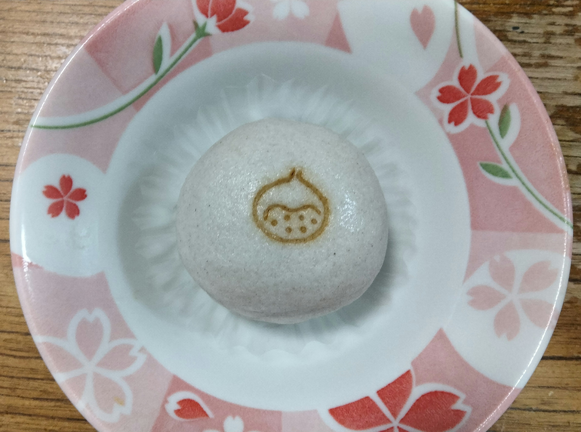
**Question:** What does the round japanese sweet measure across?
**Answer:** around 5.3cm

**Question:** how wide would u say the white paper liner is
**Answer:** around 7.8cm

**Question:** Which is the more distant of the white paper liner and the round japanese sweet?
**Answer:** the white paper liner

